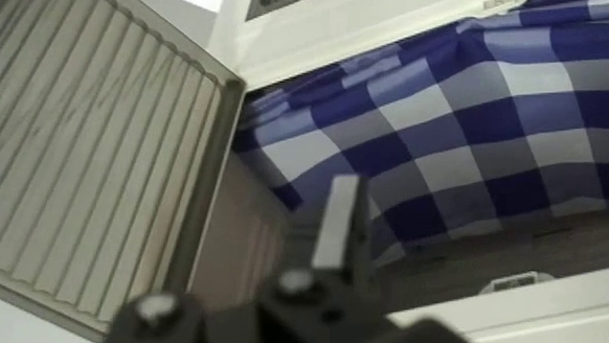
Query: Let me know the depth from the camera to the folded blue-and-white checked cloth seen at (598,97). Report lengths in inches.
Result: 19.3 in.
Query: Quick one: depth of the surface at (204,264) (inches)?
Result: 18.4 in.
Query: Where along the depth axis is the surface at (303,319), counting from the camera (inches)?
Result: 4.4 in.
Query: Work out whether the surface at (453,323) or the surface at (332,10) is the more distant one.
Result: The surface at (332,10).
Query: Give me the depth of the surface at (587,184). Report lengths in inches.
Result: 22.4 in.
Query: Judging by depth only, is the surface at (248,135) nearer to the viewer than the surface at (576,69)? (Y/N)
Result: N.
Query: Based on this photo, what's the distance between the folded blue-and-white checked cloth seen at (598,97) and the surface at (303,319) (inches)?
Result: 17.0 in.
